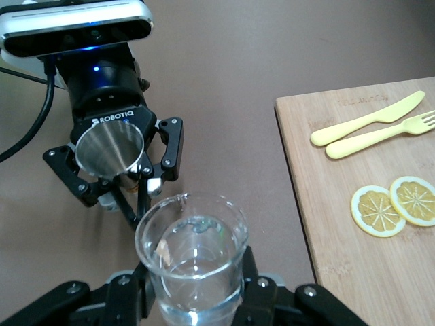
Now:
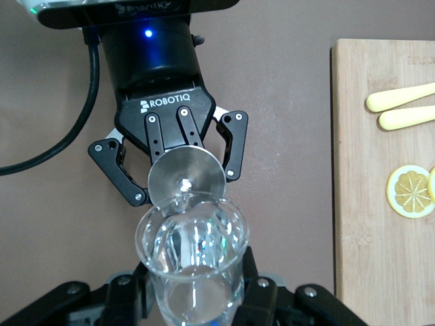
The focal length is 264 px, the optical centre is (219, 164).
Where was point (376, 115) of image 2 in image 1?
[322, 148]
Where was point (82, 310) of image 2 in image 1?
on the gripper
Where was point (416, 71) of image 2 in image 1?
[348, 110]
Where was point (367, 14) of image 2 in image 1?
[298, 79]
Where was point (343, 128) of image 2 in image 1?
[296, 164]
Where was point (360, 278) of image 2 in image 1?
hidden
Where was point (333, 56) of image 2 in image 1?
[277, 112]
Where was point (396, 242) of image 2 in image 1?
[378, 265]
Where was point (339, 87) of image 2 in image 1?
[285, 132]
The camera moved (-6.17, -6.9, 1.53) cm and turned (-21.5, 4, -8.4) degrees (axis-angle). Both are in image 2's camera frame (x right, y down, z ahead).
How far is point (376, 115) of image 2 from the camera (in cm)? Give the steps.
In image 1: (322, 148)
Lens distortion: small
With the camera's turn undone = (322, 148) rotated by (21.5, -4, 8.4) degrees = (318, 59)
Disparity in x = 318 - 376 = -58 px
Pixels from centre = 318 - 219 = 99 px
Depth = (focal length * move right - pixels from centre * move ahead) / disparity = (264 * (-6.17) - 99 * 1.53) / (-58) = (-1628.88 - 151.47) / (-58) = -1780.35 / (-58) = 30.7 cm
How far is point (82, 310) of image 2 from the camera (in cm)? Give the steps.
In image 1: it moves with the camera, so can't triangulate
Depth by eye ≈ 10.2 cm
